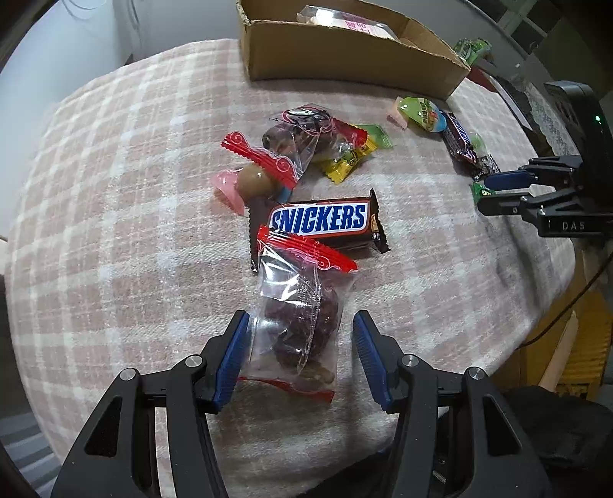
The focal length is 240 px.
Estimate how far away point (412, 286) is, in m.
0.140
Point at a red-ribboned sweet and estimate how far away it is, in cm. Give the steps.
Location: (309, 249)
Edge pixels: (257, 238), (356, 265)
Apparent span = sqrt((356 - 257)^2 + (265 - 238)^2) = 103 px
Real span: about 5.2 cm
Depth = focal length * real span / apparent span = 240 * 5.2 / 103 = 12.1 cm
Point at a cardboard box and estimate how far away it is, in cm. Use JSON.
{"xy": [354, 63], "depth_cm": 16.1}
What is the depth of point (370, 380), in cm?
8.4
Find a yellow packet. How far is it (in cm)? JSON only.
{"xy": [337, 170], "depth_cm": 15.2}
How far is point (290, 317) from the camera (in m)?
0.104
